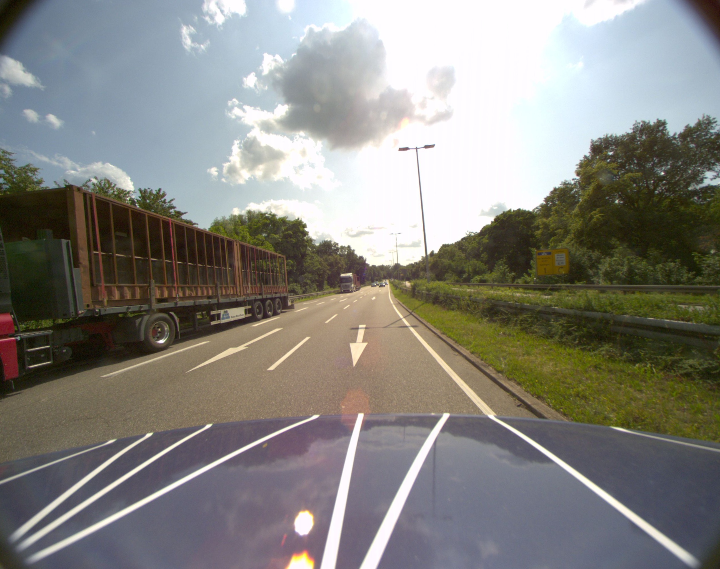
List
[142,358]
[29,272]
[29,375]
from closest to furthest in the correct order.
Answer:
[29,375] → [29,272] → [142,358]

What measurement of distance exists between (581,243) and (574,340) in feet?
92.7

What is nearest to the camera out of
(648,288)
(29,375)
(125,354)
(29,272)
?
(29,375)

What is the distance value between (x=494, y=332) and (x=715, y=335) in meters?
3.96

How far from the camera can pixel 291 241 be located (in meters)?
38.9

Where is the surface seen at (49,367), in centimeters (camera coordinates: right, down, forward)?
(-575, 147, 465)

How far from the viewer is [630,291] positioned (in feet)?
46.0

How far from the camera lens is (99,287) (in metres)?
5.55

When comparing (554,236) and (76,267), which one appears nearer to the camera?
(76,267)

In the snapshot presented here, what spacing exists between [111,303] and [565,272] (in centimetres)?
2837

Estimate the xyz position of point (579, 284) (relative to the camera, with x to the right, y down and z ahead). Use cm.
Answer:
(1832, -24, 2125)

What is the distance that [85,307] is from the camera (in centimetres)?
531

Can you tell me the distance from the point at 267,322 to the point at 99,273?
25.6ft

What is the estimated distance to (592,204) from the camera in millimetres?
24833

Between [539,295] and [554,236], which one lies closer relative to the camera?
[539,295]

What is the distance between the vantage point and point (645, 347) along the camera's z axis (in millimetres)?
3630

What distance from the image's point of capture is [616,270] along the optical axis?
18.1 metres

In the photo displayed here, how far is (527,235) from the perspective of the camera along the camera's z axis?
187ft

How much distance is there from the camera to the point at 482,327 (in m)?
7.50

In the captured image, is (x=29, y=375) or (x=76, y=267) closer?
(x=29, y=375)

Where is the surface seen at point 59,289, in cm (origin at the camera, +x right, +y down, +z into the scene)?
(-579, 4, 485)

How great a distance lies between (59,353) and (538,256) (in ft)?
90.0

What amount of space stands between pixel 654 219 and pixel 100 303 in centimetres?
3794
